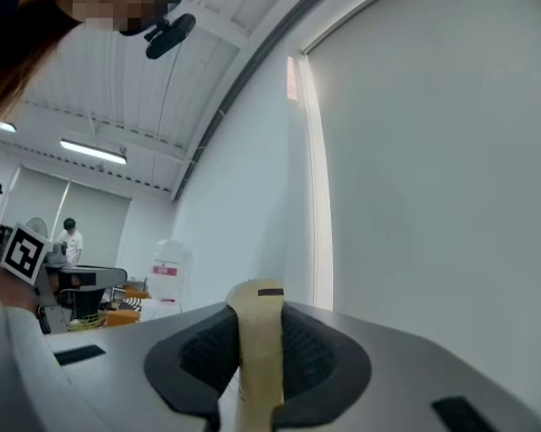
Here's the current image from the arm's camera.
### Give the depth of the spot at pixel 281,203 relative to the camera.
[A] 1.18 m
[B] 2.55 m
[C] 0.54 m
C

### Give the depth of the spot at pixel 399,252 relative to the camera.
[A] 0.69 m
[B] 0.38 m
B

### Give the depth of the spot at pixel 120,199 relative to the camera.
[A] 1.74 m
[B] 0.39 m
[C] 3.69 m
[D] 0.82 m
C

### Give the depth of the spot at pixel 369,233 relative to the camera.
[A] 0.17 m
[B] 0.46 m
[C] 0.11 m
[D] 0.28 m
B

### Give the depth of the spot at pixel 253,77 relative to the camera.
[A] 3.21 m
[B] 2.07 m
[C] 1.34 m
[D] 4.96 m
C

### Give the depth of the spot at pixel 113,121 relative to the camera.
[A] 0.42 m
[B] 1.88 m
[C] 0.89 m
B

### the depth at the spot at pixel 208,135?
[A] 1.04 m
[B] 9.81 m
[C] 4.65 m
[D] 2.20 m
D

